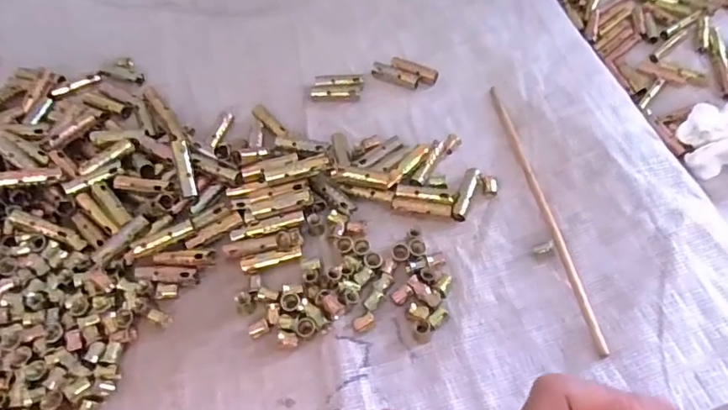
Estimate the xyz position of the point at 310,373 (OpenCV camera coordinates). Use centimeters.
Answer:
(-3.1, 9.9, 29.9)

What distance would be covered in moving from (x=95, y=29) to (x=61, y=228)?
8.79 inches

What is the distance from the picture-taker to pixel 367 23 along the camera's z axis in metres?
0.458

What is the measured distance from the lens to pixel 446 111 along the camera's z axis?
407 mm

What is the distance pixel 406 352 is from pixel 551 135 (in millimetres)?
193

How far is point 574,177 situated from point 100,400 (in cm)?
33.1

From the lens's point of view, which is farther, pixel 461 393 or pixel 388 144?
pixel 388 144

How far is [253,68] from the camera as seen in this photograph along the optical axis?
0.441m

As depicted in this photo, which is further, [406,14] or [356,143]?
[406,14]

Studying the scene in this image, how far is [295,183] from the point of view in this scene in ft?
1.138

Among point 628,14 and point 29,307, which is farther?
point 628,14

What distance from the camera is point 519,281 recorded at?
32.1 centimetres

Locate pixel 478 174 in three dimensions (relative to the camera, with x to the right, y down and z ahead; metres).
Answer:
(0.081, -0.022, 0.362)

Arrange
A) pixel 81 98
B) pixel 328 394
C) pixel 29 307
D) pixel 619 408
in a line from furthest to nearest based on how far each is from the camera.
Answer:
pixel 81 98 > pixel 29 307 > pixel 328 394 > pixel 619 408

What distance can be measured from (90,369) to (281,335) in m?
0.112

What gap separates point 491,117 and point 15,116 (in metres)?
0.375

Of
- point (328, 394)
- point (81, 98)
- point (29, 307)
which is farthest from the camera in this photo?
point (81, 98)

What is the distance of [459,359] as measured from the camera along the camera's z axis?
302mm

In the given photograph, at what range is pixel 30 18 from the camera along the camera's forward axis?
1.605ft

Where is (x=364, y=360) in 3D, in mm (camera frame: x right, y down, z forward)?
(0, 92, 304)

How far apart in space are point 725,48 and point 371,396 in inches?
15.84

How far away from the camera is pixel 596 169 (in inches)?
13.84

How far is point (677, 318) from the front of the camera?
288mm
